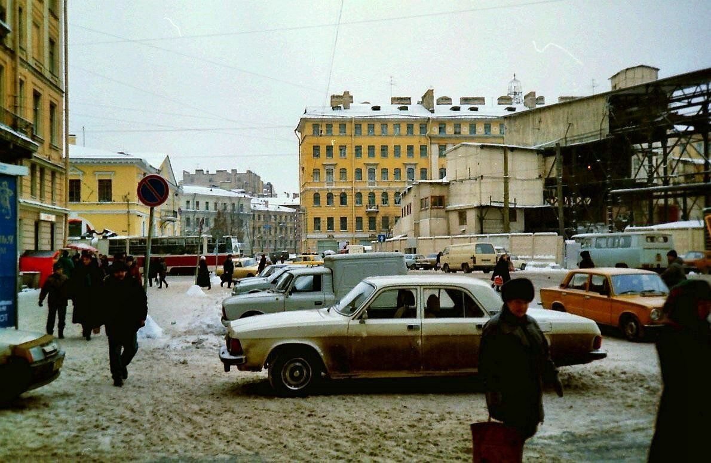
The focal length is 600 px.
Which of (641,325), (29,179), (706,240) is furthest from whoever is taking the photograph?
(29,179)

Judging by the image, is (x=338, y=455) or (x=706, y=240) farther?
(x=706, y=240)

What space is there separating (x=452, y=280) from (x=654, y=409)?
2864mm

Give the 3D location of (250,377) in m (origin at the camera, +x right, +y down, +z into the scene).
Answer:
(-1.62, 2.24, 9.20)

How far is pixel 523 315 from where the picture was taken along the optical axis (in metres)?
4.05

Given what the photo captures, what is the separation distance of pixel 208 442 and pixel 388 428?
72.3 inches

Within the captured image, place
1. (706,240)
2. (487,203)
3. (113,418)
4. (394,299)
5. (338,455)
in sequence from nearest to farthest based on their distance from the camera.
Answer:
(338,455), (113,418), (394,299), (706,240), (487,203)

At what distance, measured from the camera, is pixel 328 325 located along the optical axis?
7.79 meters

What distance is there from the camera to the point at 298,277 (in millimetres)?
13211

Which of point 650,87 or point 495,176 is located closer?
point 650,87

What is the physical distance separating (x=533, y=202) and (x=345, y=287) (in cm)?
4744

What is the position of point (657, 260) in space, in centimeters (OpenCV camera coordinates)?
(1603, 154, 3172)

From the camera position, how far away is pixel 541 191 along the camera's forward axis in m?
57.5

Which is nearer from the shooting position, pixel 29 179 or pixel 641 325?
pixel 641 325

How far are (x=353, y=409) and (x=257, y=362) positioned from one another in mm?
1401

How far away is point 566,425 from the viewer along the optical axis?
21.3ft

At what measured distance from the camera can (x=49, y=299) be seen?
12.7 metres

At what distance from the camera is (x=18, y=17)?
27.5 metres

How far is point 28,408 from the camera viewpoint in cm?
703

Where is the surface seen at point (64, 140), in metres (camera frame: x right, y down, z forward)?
(-16.42, -5.11, 33.75)

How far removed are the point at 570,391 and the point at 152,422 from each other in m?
5.36

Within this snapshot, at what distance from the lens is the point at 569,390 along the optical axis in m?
8.14

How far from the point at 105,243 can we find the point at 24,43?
25592mm
